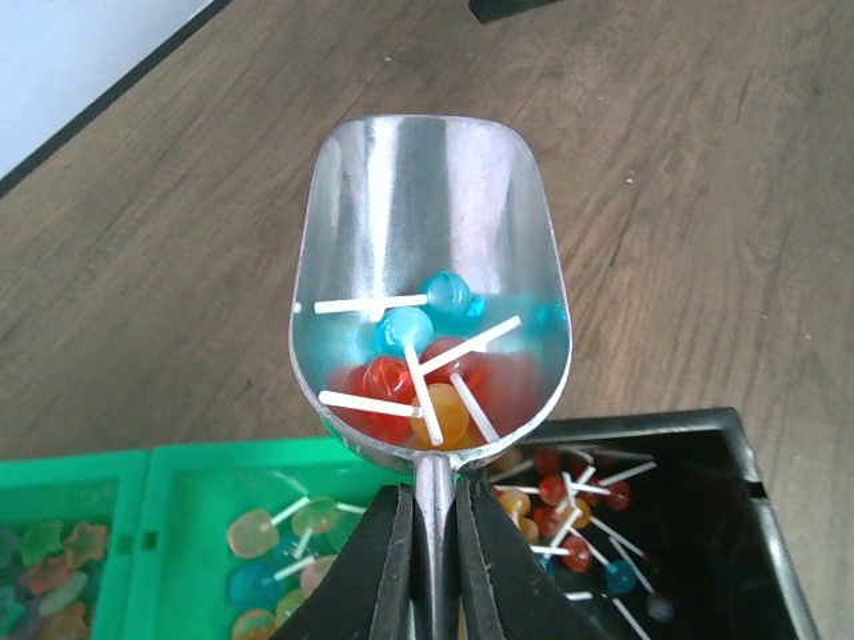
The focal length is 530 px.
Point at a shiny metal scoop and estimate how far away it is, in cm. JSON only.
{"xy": [419, 196], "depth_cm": 14.3}
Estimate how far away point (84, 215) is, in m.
0.358
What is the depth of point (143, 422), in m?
0.291
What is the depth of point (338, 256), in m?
0.131
